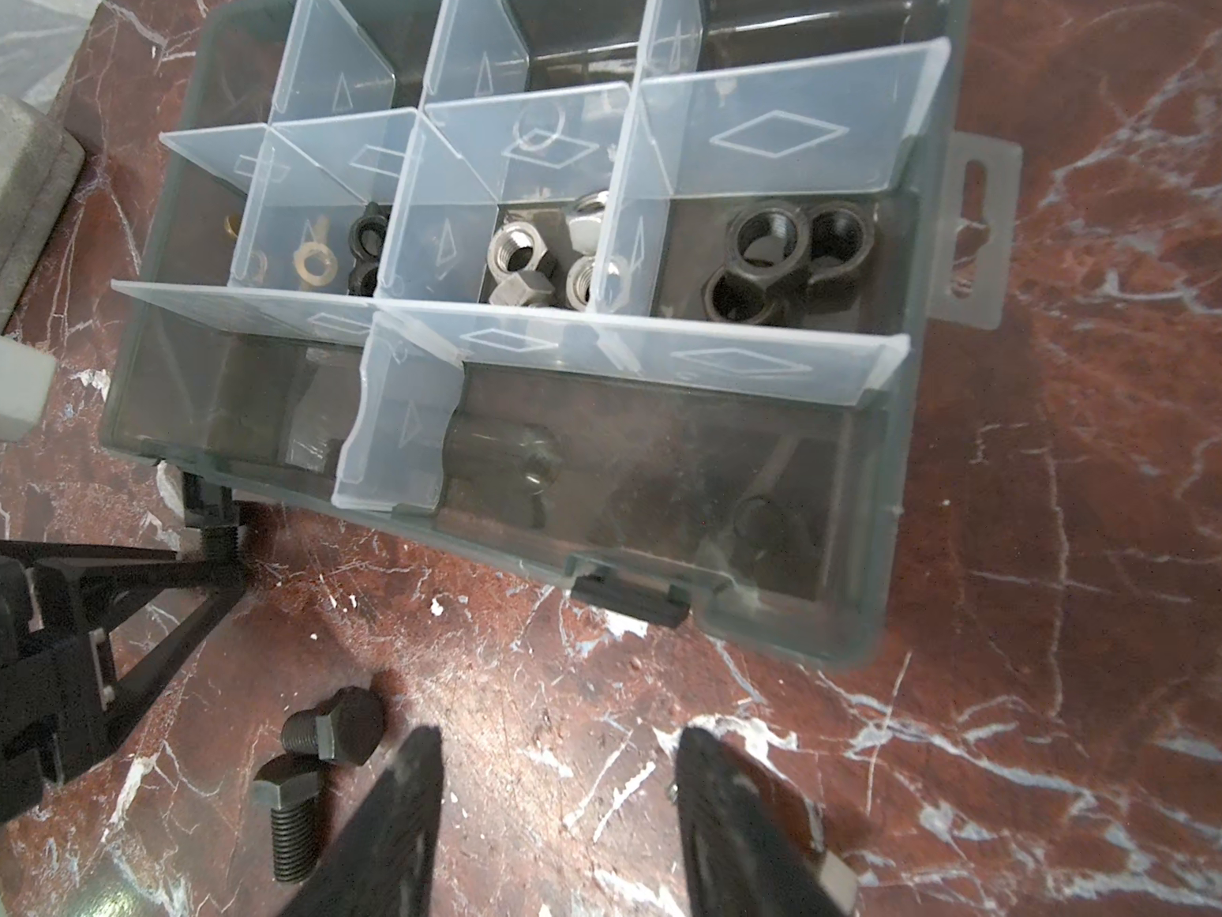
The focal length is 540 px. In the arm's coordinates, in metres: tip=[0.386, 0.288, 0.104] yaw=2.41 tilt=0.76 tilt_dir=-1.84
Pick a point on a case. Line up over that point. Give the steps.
Case: pixel (634, 544)
Spot straight below the gripper: (656, 662)
Gap right in the picture: about -0.006 m
Gap up in the picture: about 0.036 m
Picture right, in the arm's axes = (cos(yaw), sin(yaw)) = (cos(2.41), sin(2.41)) = (-0.744, 0.668)
Picture up, in the arm's axes = (-sin(yaw), cos(yaw)) = (-0.668, -0.744)
Move = gap right * picture right + gap up * picture up = -0.006 * (-0.744, 0.668) + 0.036 * (-0.668, -0.744) = (-0.020, -0.031) m
New position = tip + move = (0.386, 0.288) + (-0.020, -0.031) = (0.366, 0.257) m
Length of the move = sqrt((-0.020)^2 + (-0.031)^2) = 0.037 m
Lined up to begin with (within 0.02 m)? 0.037 >= 0.02, so no
